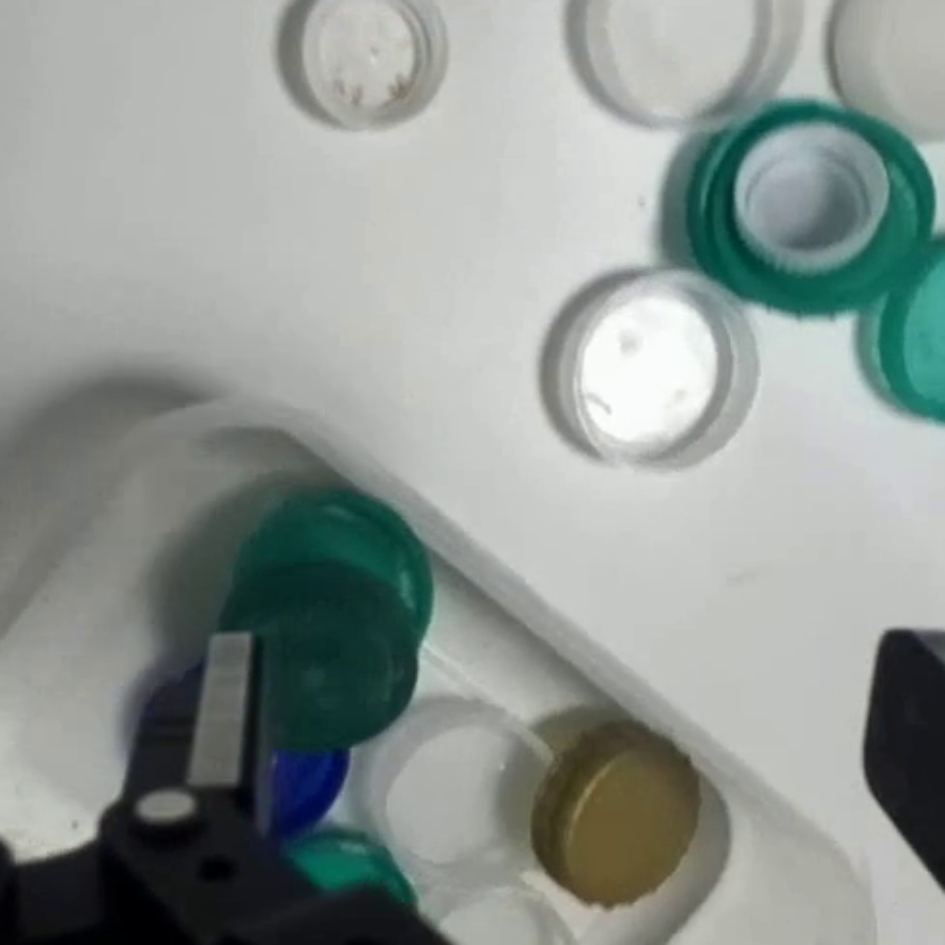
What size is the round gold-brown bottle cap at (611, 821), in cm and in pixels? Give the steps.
Physical span ~ 3.9 cm
Opposite edges: (566, 889), (666, 740)
Span in pixels = sqrt((666 - 566)**2 + (889 - 740)**2) = 179 px
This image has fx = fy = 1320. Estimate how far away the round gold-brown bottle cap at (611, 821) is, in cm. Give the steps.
Distance = focal length * physical span / span in pixels = 1320 * 3.9 / 179 = 28.8 cm
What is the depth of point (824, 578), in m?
0.29
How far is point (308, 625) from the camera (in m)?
0.24
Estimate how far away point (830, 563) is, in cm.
29.1
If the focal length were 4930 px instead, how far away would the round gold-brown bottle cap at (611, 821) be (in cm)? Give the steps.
Distance = focal length * physical span / span in pixels = 4930 * 3.9 / 179 = 107.4 cm
